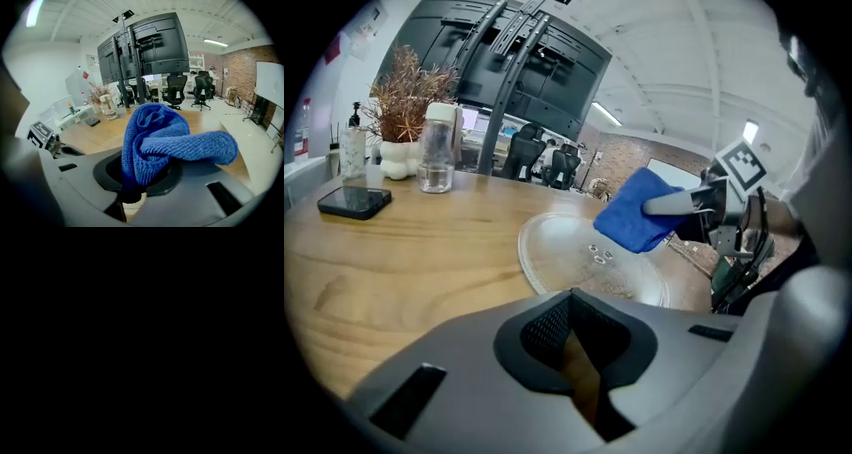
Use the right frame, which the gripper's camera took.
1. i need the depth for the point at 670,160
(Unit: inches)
about 115.7 inches
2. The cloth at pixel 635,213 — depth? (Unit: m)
about 0.203 meters
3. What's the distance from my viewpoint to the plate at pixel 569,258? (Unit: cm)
about 17.9 centimeters
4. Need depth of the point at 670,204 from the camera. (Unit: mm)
about 160 millimeters
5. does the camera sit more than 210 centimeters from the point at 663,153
yep
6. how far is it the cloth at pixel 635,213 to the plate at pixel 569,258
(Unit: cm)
about 12.6 centimeters
